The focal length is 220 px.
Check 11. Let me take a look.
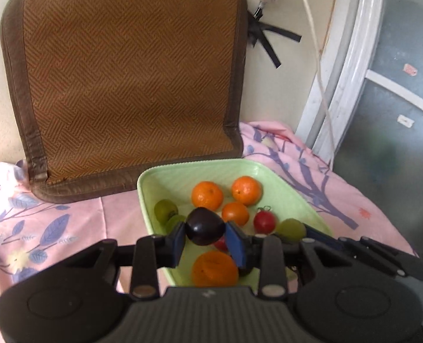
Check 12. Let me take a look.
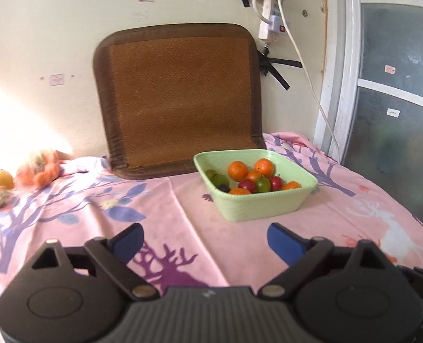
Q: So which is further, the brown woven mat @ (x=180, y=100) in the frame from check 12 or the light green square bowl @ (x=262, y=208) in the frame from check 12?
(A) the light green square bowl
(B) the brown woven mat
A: B
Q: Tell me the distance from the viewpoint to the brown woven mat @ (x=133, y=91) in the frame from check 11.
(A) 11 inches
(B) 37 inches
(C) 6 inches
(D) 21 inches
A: A
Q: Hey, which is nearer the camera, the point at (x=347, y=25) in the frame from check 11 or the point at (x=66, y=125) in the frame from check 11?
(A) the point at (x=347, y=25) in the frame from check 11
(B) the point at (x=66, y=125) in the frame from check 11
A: B
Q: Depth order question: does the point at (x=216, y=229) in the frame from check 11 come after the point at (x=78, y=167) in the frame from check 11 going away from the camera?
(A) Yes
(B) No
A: B
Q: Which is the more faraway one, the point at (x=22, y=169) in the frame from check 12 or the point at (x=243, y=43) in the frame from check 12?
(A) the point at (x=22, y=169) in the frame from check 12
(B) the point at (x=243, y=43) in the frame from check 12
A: B
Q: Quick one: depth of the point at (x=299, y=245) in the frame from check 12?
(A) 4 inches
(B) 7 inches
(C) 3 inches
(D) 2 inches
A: A
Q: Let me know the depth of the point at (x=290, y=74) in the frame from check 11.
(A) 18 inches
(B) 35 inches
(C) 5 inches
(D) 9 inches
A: A
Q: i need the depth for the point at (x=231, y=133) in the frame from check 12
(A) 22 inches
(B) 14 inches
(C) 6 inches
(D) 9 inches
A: A
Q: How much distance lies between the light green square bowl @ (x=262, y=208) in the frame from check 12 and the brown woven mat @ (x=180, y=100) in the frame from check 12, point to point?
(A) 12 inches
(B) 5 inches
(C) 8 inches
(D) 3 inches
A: A
